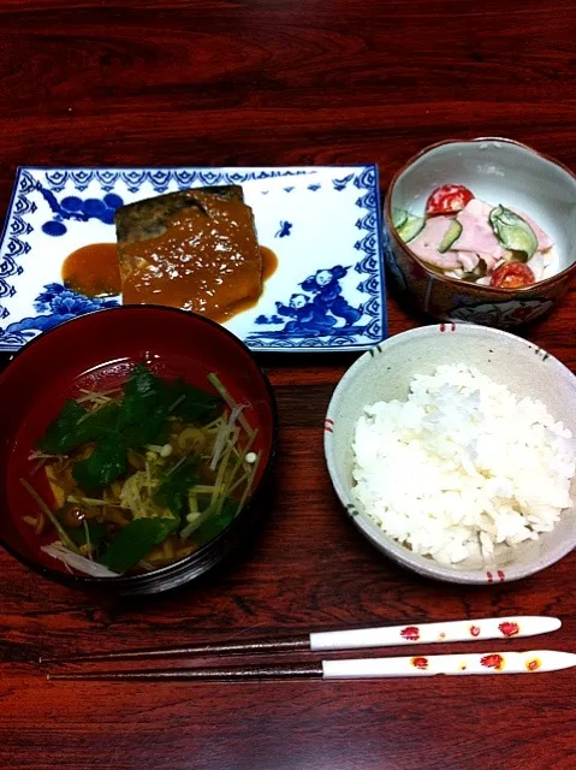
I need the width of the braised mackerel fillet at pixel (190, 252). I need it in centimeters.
7.6 cm, roughly.
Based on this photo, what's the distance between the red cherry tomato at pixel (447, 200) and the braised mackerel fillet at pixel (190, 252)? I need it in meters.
0.138 m or so.
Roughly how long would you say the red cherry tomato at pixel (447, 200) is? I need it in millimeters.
It's about 25 mm long.
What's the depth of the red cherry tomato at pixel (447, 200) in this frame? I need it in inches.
Its depth is about 22.5 in.
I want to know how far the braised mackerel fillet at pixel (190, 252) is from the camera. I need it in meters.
0.566 m from the camera.
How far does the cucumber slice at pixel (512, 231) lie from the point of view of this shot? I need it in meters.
Maybe 0.557 m.
